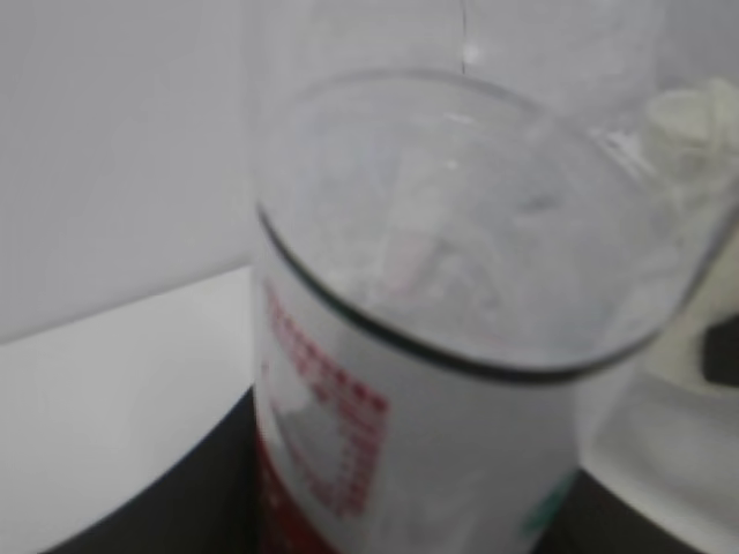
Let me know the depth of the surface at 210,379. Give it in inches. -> 12.9 in
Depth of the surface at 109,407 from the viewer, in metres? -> 0.304 m
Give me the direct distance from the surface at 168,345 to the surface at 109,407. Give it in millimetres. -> 57 mm
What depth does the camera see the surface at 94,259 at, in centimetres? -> 38.7 cm
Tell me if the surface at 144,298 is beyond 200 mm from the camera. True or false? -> true
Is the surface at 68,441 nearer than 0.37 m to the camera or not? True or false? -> true
